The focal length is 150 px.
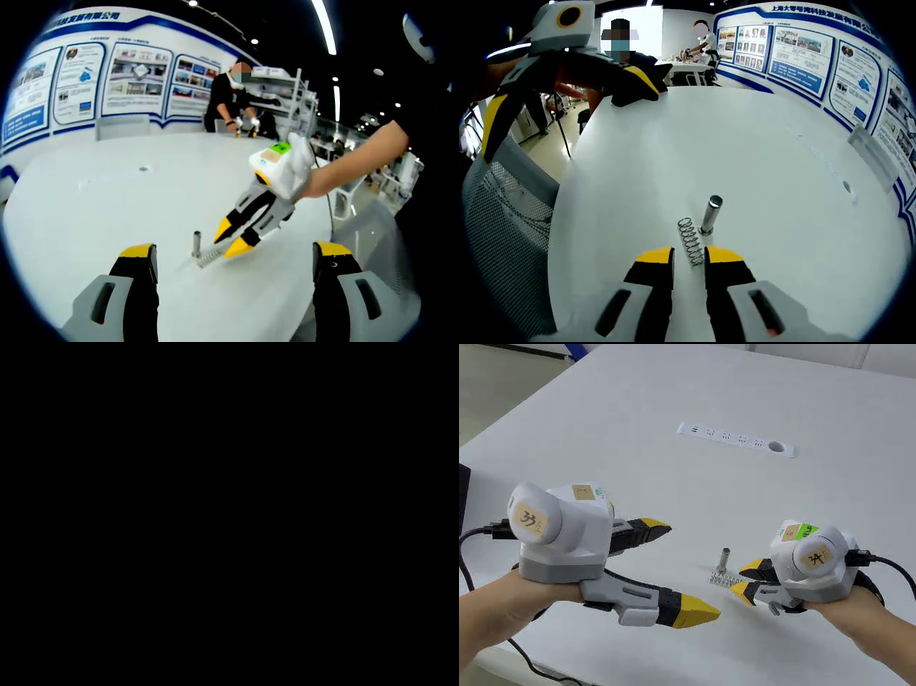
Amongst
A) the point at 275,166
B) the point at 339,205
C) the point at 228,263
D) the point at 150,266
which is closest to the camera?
the point at 150,266

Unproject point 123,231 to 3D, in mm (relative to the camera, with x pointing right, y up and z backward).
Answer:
(-217, -113, -228)

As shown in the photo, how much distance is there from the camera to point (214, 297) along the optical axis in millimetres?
167

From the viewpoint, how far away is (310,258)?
25.6 cm

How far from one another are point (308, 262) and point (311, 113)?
343.1cm

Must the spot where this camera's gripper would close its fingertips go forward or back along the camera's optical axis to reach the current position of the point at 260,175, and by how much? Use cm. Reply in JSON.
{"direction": "forward", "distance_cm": 6.7}

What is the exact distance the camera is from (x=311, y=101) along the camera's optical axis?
104.01 inches

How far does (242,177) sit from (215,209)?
0.24 meters

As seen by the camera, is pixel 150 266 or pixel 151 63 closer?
pixel 150 266

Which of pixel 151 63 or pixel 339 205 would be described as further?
pixel 151 63

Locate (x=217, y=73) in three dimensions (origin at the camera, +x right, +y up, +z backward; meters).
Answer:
(-0.268, 1.917, -2.387)

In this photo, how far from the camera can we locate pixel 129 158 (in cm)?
53.3

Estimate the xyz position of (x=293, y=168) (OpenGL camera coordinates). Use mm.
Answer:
(70, 7, -166)

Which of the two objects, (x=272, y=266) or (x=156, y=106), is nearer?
(x=272, y=266)

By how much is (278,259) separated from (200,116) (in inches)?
106.06

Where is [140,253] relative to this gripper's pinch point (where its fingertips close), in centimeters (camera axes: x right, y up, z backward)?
(-6.6, 0.4, 3.7)

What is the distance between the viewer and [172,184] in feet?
1.42

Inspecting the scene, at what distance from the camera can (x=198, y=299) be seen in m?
0.16

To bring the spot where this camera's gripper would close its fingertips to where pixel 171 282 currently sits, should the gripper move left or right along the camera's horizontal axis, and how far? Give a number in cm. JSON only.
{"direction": "left", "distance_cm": 9.6}

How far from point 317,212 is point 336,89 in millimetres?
4934

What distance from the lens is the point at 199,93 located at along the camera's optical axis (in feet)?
7.65

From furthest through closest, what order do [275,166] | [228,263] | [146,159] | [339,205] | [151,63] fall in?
[151,63], [339,205], [146,159], [228,263], [275,166]

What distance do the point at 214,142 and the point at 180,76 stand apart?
1.69 meters

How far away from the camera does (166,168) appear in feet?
1.71

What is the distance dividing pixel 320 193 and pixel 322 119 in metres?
5.31

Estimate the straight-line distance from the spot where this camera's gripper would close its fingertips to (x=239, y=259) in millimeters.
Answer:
160

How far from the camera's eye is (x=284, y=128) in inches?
93.39
